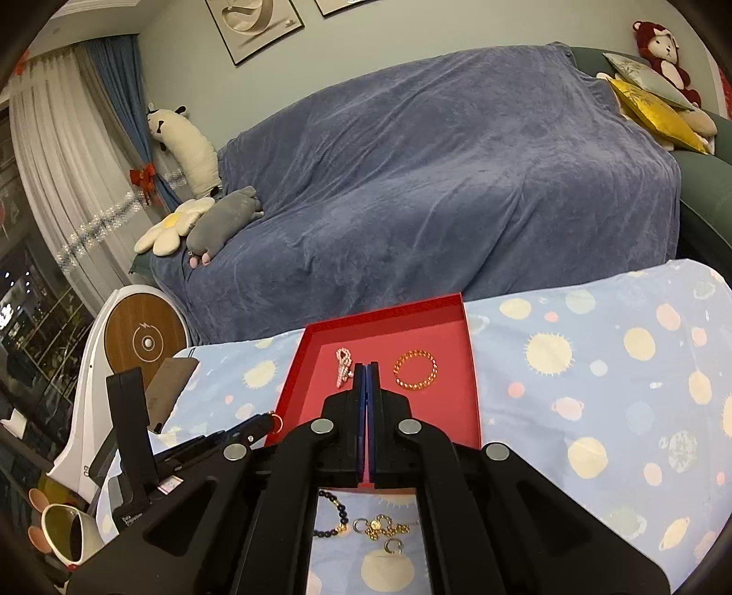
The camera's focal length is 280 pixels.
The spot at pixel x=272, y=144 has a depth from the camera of 129.6 centimetres.
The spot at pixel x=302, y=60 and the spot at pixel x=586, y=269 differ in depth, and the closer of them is the spot at pixel x=586, y=269.
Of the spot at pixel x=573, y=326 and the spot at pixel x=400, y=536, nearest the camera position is the spot at pixel x=400, y=536.
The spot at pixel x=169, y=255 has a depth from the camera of 110.8 centimetres.
